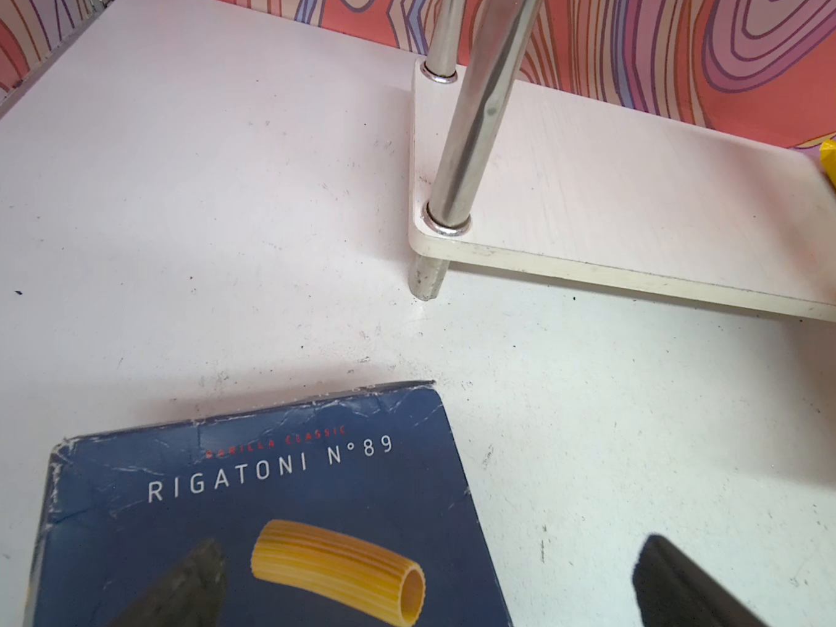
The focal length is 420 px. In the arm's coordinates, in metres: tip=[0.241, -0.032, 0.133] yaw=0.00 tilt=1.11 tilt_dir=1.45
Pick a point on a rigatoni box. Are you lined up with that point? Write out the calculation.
Rigatoni box: pixel (363, 614)
Spot straight below the gripper: (380, 596)
Offset right in the image ≈ -0.006 m
Offset up in the image ≈ -0.005 m
Image right, in the arm's axes = (cos(yaw), sin(yaw)) = (cos(0.00), sin(0.00)) = (1.000, 0.000)
Image up, in the arm's axes = (-sin(yaw), cos(yaw)) = (0.000, 1.000)
Move = offset right · image right + offset up · image up = -0.006 · (1.000, 0.000) + (-0.005) · (0.000, 1.000) = (-0.006, -0.005) m
New position = tip + move = (0.241, -0.032) + (-0.006, -0.005) = (0.235, -0.037) m
Distance to move = √((-0.006)² + (-0.005)²) = 0.008 m
Lined up (within 0.02 m)? 0.008 < 0.02, so yes
